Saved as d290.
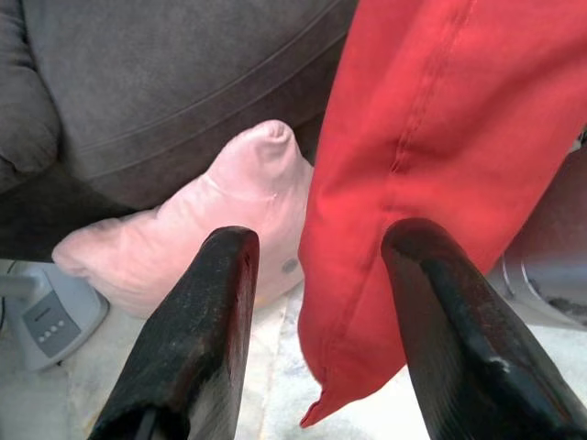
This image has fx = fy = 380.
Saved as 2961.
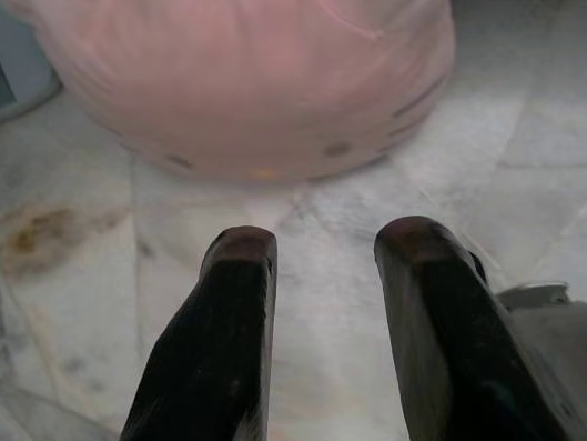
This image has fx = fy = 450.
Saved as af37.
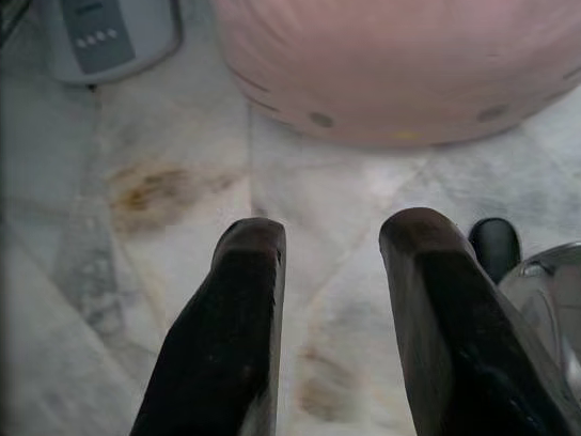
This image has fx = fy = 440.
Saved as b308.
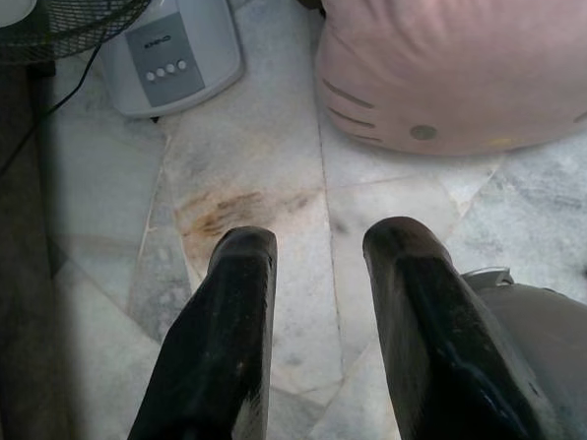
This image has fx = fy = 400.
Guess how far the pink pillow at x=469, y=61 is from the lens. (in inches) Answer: 14.3
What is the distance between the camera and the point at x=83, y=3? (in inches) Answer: 13.5
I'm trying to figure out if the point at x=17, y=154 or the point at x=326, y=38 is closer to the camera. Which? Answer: point at x=326, y=38
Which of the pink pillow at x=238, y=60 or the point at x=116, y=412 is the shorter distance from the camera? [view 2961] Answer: pink pillow at x=238, y=60
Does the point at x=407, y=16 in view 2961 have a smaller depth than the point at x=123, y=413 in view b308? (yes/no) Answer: yes
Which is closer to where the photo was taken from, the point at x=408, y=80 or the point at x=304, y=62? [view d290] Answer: point at x=408, y=80
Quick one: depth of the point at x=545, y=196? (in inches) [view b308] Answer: 22.9
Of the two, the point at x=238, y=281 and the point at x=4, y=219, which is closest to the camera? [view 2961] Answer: point at x=238, y=281
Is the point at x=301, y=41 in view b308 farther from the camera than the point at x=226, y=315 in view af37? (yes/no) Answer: yes
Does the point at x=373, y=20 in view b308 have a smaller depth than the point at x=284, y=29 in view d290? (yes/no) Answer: yes
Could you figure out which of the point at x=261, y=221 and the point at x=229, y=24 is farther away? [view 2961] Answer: point at x=261, y=221
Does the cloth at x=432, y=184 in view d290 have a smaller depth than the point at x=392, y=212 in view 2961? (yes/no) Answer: yes
